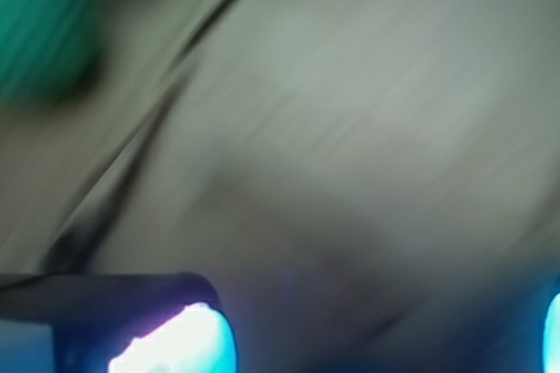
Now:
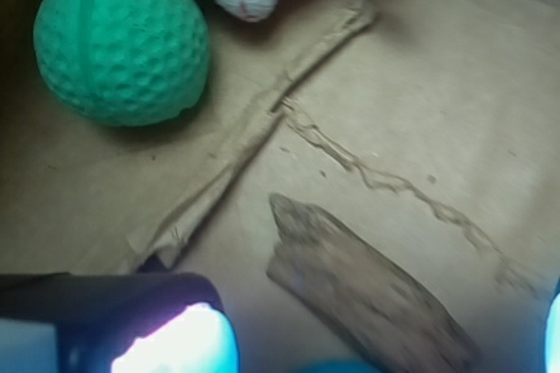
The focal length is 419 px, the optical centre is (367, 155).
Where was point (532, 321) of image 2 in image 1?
[476, 271]
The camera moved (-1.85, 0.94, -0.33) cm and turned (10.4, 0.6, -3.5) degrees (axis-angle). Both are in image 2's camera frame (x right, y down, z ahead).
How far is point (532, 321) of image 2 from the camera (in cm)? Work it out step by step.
Same point in image 1: (476, 271)
Lens distortion: small
With the camera's turn undone = (476, 271) rotated by (-10.4, -0.6, 3.5) degrees = (469, 365)
Shift in x = 469 - 532 = -63 px
Pixels from centre = 469 - 367 = 102 px
Depth = (focal length * move right - pixels from centre * move ahead) / shift = (419 * (-1.85) - 102 * (-0.33)) / (-63) = (-775.15 - (-33.66)) / (-63) = -741.49 / (-63) = 11.8 cm
